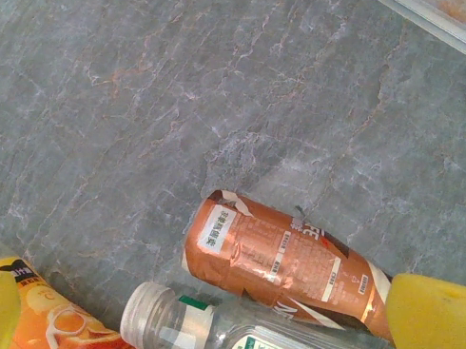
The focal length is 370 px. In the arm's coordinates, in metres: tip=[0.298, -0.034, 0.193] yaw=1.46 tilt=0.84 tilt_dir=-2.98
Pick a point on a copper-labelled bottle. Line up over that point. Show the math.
Copper-labelled bottle: pixel (283, 272)
Where the gripper would land: (268, 287)
Error right in the image ≈ 0.009 m
Error up in the image ≈ 0.008 m
Image right, in the arm's axes = (cos(yaw), sin(yaw)) = (cos(1.46), sin(1.46)) = (0.111, 0.994)
Image up, in the arm's axes = (-sin(yaw), cos(yaw)) = (-0.994, 0.111)
Move = error right × image right + error up × image up = 0.009 × (0.111, 0.994) + 0.008 × (-0.994, 0.111) = (-0.007, 0.010) m
Target = tip + move = (0.298, -0.034) + (-0.007, 0.010) = (0.291, -0.024) m
Distance to move = √((-0.007)² + 0.010²) = 0.012 m
Lined up already (within 0.02 m)? 0.012 < 0.02, so yes
